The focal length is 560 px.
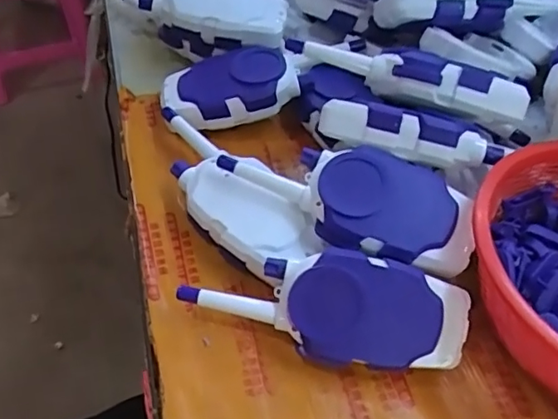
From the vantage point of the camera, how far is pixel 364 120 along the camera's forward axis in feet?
1.193

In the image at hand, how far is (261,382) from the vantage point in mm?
333

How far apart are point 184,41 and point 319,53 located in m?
0.151

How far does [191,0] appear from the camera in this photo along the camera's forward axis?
1.550ft

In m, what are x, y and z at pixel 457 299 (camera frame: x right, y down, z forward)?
(0.103, 0.052, 0.324)

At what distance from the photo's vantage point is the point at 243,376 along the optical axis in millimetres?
333

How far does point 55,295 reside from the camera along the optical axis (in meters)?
1.180

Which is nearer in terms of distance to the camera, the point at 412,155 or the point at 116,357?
the point at 412,155

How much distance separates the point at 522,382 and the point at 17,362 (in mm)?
1068

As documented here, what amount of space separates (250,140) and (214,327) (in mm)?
173

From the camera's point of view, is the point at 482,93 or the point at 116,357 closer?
the point at 482,93

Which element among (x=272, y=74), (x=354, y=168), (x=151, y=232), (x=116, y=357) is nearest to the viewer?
(x=354, y=168)

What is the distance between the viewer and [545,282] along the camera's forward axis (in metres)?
0.341

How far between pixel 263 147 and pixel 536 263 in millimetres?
219

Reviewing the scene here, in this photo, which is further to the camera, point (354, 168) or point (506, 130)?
point (506, 130)

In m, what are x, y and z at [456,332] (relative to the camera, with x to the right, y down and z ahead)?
(0.101, 0.070, 0.319)

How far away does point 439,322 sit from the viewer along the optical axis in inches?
12.56

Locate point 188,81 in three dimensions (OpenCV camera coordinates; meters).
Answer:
(-0.074, -0.105, 0.457)

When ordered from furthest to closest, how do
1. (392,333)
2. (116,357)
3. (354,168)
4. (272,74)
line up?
1. (116,357)
2. (272,74)
3. (354,168)
4. (392,333)

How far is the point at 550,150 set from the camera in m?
0.364

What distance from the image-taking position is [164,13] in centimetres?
47.3

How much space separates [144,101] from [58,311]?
0.828 meters

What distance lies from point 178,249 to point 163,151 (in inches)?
3.81
